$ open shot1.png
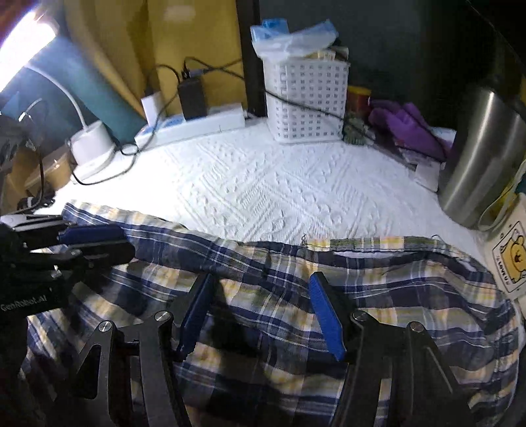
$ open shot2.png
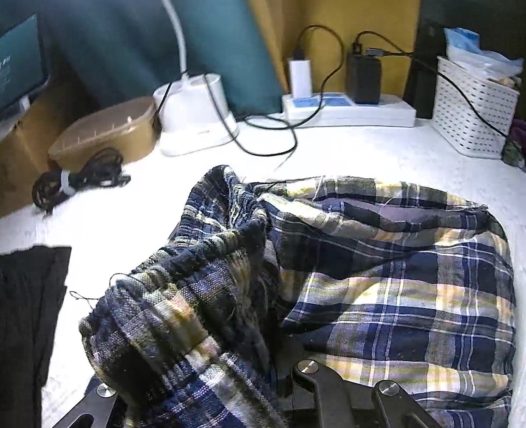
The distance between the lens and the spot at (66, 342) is 14.7 cm.
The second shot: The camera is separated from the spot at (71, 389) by 12.1 cm.
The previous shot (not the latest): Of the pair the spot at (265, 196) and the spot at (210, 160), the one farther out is the spot at (210, 160).
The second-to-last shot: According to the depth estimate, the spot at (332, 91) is 19.9 cm from the camera.
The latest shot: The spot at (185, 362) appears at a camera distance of 5.9 cm.
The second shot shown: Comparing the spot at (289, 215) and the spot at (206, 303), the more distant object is the spot at (289, 215).
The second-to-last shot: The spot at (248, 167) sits 22.9 cm from the camera.
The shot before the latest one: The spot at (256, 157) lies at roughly 24.2 cm from the camera.
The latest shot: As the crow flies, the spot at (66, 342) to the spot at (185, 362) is 17.4 cm.
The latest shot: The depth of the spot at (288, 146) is 30.5 cm.
